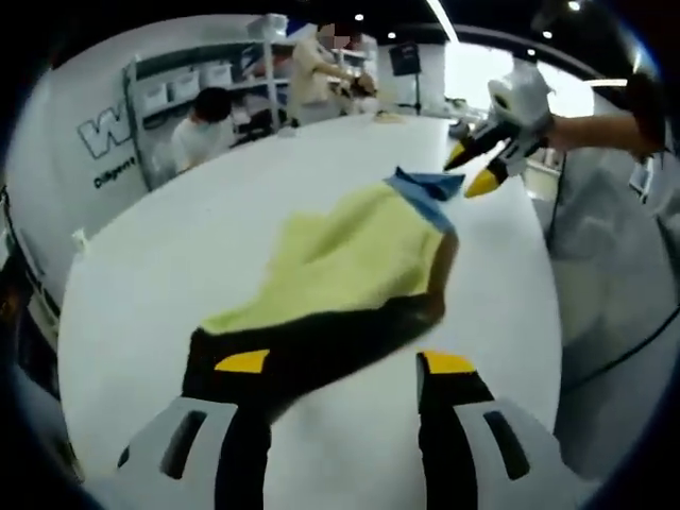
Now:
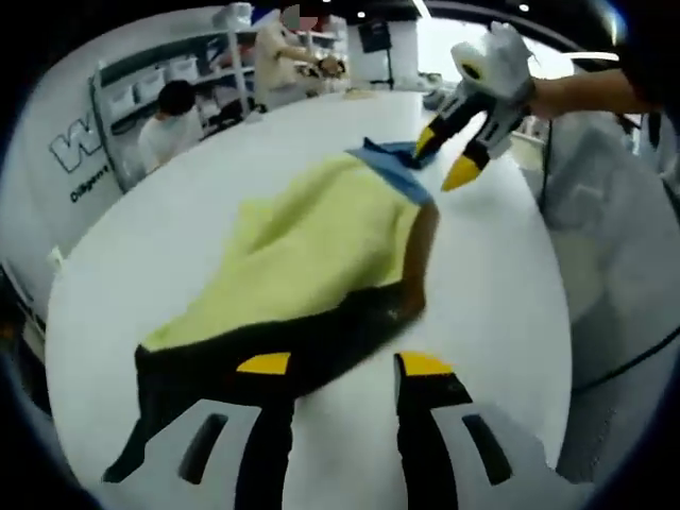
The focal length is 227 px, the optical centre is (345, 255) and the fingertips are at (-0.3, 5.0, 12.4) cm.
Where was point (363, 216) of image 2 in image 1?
[398, 239]
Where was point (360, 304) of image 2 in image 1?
[397, 304]
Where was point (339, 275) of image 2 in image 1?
[380, 285]
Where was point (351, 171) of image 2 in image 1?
[387, 199]
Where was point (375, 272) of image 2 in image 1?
[407, 285]
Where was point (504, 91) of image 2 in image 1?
[526, 121]
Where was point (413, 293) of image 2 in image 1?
[436, 302]
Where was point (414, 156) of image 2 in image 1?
[440, 189]
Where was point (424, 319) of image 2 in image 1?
[443, 323]
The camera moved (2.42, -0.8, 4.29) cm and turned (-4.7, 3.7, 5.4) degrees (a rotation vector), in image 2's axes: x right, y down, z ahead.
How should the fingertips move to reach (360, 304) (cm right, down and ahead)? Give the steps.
In image 1: (397, 304)
Lens distortion: small
With the camera's turn undone = (397, 304) rotated by (4.7, -3.7, -5.4) degrees = (385, 280)
Parallax in x = 385 - 360 = 25 px
Pixels from centre = 385 - 345 = 40 px
Depth = (focal length * move right - pixels from centre * move ahead) / parallax = (227 * 2.42 - 40 * 4.29) / 25 = (549.34 - 171.6) / 25 = 377.74 / 25 = 15.1 cm
Right of the camera = (x - centre x) * depth / focal length = (360 - 345) * 15.1 / 227 = 1.0 cm
Down from the camera = (y - centre y) * depth / focal length = (304 - 255) * 15.1 / 227 = 3.3 cm
From the fingertips = (right, down, depth) - fingertips = (1.0, 3.3, 15.1) - (-0.3, 5.0, 12.4) = (1.3, -1.7, 2.7) cm
Between the fingers? no
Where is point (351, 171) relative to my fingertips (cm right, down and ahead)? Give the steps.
In image 1: (387, 199)
Lens distortion: too large to triangulate
Depth by eye ~ 24.5 cm
Right of the camera ~ 0.6 cm
Down from the camera ~ -9.5 cm
From the fingertips = (right, down, depth) - fingertips = (0.6, -9.5, 24.5) - (-0.3, 5.0, 12.4) = (0.9, -14.5, 12.1) cm
Between the fingers? no
